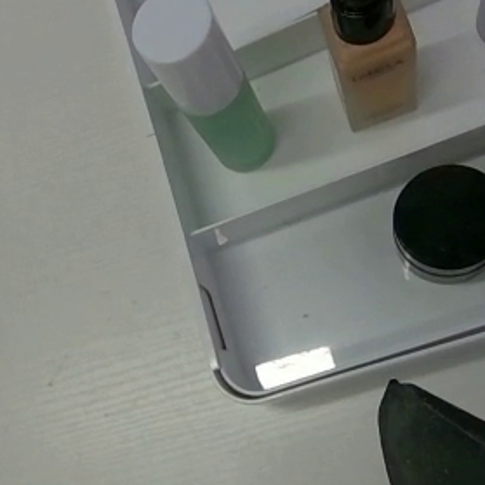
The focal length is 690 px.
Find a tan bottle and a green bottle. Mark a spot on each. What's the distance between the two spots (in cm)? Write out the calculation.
Tan bottle: at (369, 32), depth ≈ 25.8 cm
Green bottle: at (179, 39), depth ≈ 23.8 cm
Gap across the image ≈ 7.3 cm
Depth gap = 25.8 - 23.8 = 2.0 cm
Straight-line distance = √(gap across the image² + depth gap²) = √(7.3² + 2.0²) = 7.6 cm
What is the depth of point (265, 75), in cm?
35.1
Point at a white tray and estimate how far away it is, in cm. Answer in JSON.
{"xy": [310, 299], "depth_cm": 32.5}
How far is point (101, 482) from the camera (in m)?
0.348
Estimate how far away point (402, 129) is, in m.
0.324
